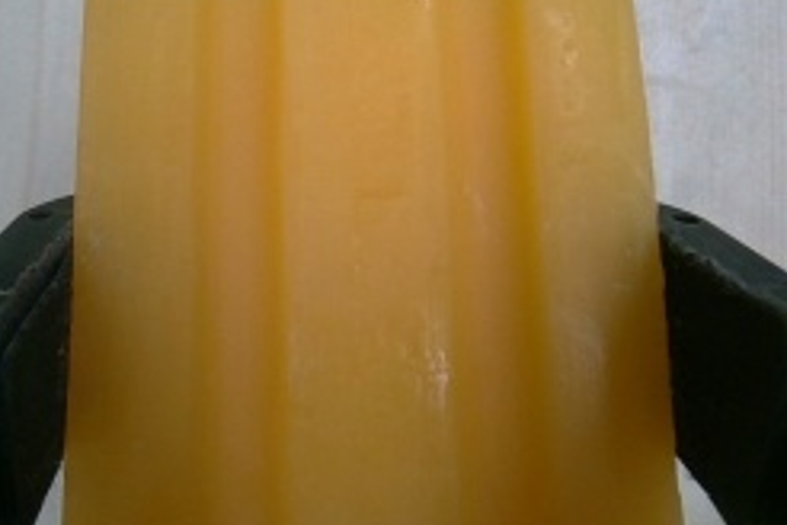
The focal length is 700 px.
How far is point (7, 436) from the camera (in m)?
0.067
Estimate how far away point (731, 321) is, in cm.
7.1
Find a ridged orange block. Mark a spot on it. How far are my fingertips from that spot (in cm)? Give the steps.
Where the fingertips would meet: pixel (350, 238), depth ≈ 11.4 cm
Ridged orange block: pixel (369, 356), depth ≈ 7.6 cm
Ahead = object depth - fingertip depth = 7.6 - 11.4 = -3.8 cm
Right of the fingertips ≈ -0.1 cm
Down from the fingertips ≈ 1.1 cm
Straight-line distance = sqrt(ahead^2 + right^2 + down^2) = sqrt((-3.8)^2 + (-0.1)^2 + 1.1^2) = 4.0 cm
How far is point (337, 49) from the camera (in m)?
0.080
